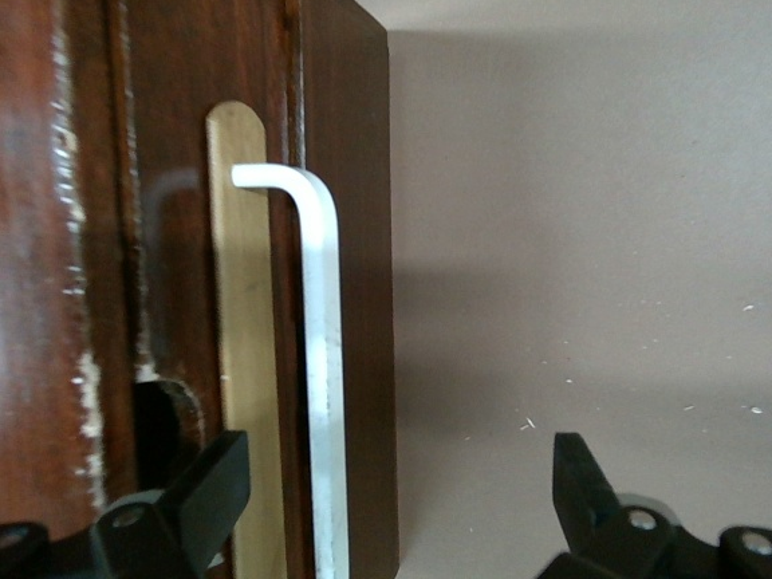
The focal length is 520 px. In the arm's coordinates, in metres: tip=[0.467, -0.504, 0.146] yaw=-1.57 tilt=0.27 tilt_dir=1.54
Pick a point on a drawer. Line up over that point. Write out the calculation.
Drawer: pixel (248, 337)
Going straight down, the gripper lands at: (485, 346)
Offset right in the picture: about -0.053 m
Offset up in the picture: about 0.037 m
Picture right, in the arm's axes = (cos(yaw), sin(yaw)) = (cos(-1.57), sin(-1.57)) = (0.001, -1.000)
Picture up, in the arm's axes = (-sin(yaw), cos(yaw)) = (1.000, 0.001)
Move = offset right * picture right + offset up * picture up = -0.053 * (0.001, -1.000) + 0.037 * (1.000, 0.001) = (0.037, 0.053) m
Target = tip + move = (0.467, -0.504) + (0.037, 0.053) = (0.504, -0.451) m
Length of the move = sqrt(0.037^2 + 0.053^2) = 0.065 m
Lined up already (within 0.02 m)? 0.065 >= 0.02, so no
